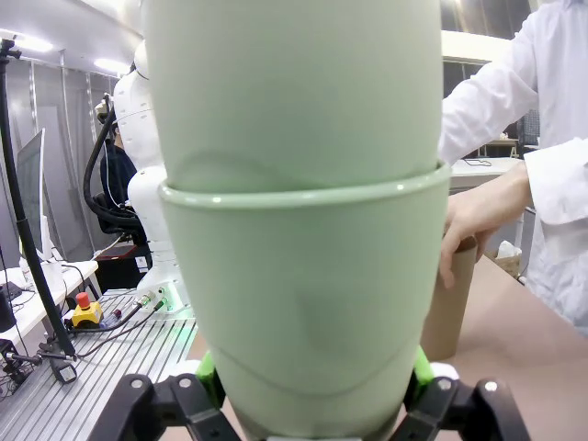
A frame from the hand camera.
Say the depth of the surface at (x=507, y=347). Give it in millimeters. 378 mm.
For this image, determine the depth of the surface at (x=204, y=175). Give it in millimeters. 63 mm.
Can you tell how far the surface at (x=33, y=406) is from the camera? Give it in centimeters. 48.2 cm.
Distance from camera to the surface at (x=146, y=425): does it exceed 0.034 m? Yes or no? Yes.
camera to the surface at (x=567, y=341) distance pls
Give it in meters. 0.345 m.
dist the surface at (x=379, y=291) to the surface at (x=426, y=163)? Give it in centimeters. 2.9 cm.
